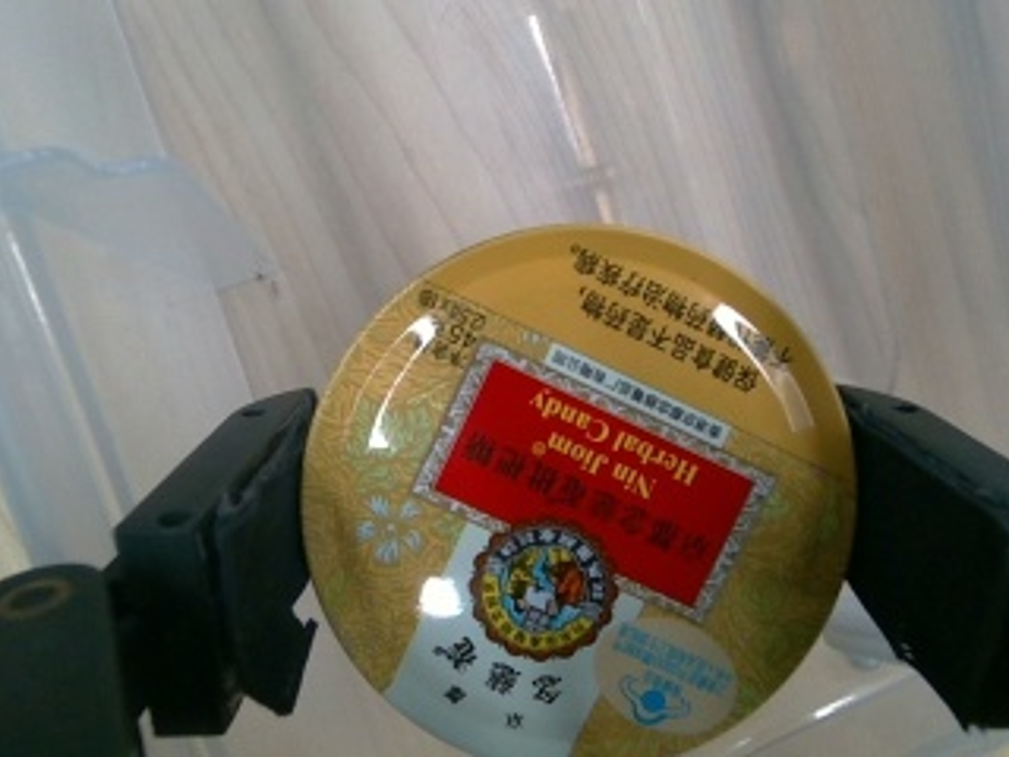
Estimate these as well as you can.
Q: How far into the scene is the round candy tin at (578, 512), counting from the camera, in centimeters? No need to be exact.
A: 8 centimeters.
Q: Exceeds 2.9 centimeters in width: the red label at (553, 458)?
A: Nope.
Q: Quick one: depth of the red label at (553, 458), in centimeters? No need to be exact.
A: Roughly 8 centimeters.
